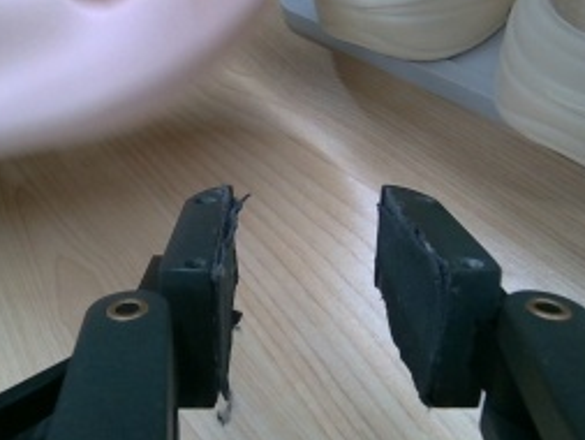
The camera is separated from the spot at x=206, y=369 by 77 millimeters.
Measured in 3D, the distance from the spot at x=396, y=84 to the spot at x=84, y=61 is 133 millimeters.
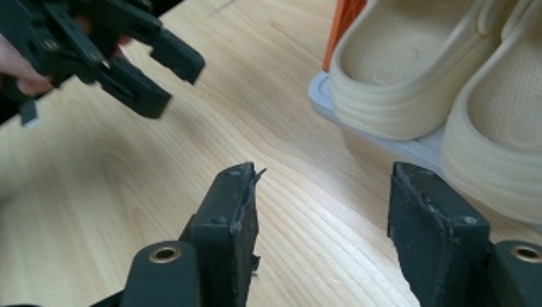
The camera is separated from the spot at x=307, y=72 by 345 millimeters.
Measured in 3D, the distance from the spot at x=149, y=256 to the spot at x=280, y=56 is 326 millimeters.
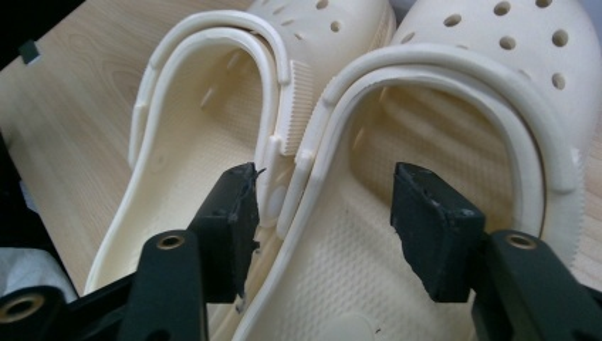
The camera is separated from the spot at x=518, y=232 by 70 millimeters.
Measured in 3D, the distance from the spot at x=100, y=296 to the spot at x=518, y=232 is 93 millimeters.
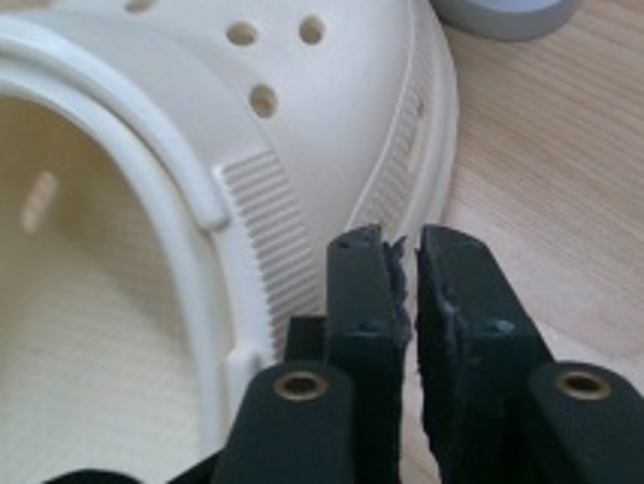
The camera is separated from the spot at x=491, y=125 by 197 millimeters.
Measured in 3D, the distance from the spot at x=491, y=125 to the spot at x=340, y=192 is 89 millimeters.
